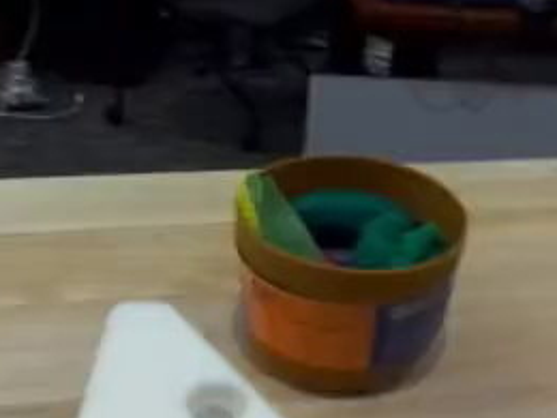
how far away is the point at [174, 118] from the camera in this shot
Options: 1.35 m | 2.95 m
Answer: 2.95 m
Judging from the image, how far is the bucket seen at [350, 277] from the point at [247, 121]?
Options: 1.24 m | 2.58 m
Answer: 2.58 m
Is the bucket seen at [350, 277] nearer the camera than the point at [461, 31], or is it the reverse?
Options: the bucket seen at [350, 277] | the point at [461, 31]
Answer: the bucket seen at [350, 277]
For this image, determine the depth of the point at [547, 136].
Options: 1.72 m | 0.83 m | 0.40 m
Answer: 1.72 m
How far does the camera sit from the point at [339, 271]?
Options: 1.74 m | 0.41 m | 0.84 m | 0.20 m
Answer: 0.41 m
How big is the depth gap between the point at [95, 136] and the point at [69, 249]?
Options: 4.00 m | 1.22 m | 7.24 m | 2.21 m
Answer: 2.21 m
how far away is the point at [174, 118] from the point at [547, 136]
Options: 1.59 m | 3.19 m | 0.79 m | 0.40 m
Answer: 1.59 m
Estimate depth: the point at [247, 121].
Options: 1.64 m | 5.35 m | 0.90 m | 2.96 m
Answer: 2.96 m
